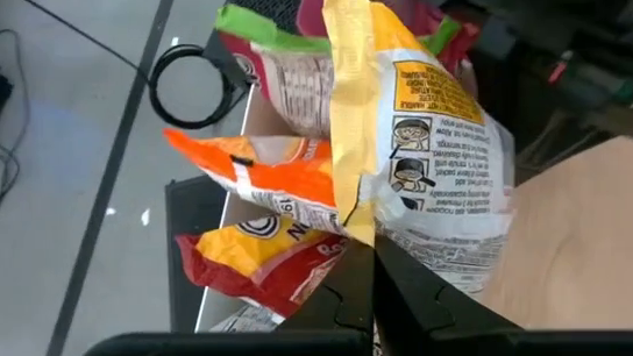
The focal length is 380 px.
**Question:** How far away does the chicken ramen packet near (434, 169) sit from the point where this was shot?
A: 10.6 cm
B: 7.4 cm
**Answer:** A

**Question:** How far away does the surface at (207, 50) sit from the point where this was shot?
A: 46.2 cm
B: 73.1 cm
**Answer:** B

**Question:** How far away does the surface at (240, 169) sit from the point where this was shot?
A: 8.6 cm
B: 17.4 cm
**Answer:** B

